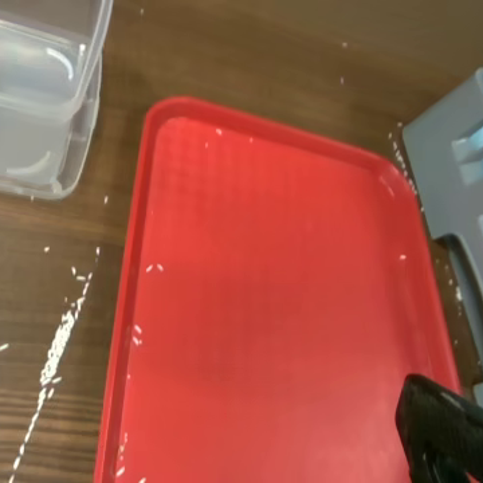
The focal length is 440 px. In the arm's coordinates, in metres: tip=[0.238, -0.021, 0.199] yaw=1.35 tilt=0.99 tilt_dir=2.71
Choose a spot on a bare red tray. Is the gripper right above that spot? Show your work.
Bare red tray: pixel (279, 324)
Spot straight below the gripper: (82, 451)
Gap right in the picture ~ 0.148 m
Gap up in the picture ~ 0.099 m
Picture right, in the arm's axes = (cos(yaw), sin(yaw)) = (cos(1.35), sin(1.35)) = (0.219, 0.976)
Picture up, in the arm's axes = (-sin(yaw), cos(yaw)) = (-0.976, 0.219)
Move = gap right * picture right + gap up * picture up = 0.148 * (0.219, 0.976) + 0.099 * (-0.976, 0.219) = (-0.064, 0.166) m
Target = tip + move = (0.238, -0.021) + (-0.064, 0.166) = (0.174, 0.145) m
Length of the move = sqrt((-0.064)**2 + 0.166**2) = 0.178 m
Lined up (within 0.02 m)? 0.178 >= 0.02, so no
